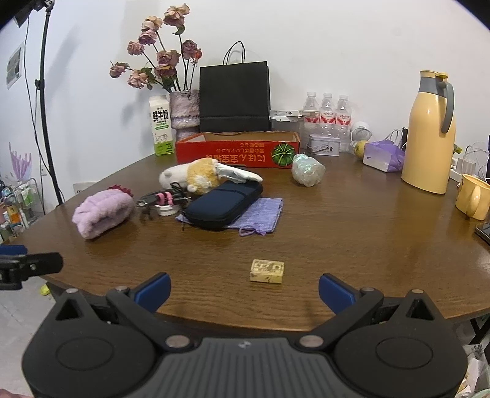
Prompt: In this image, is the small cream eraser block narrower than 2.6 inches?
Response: yes

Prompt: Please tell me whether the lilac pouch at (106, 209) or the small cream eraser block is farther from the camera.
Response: the lilac pouch

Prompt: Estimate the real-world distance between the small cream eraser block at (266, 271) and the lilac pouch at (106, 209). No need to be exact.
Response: 9 inches

